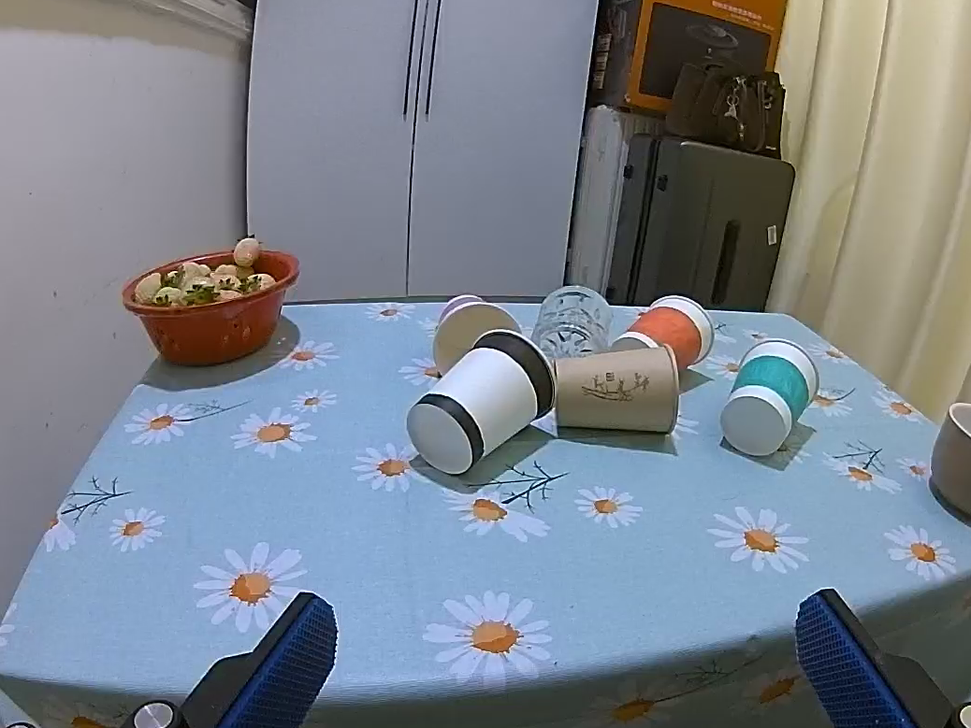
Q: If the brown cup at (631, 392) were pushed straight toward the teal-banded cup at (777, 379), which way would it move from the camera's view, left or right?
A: Right
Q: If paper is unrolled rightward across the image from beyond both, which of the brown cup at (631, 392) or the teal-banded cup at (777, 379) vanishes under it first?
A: The brown cup
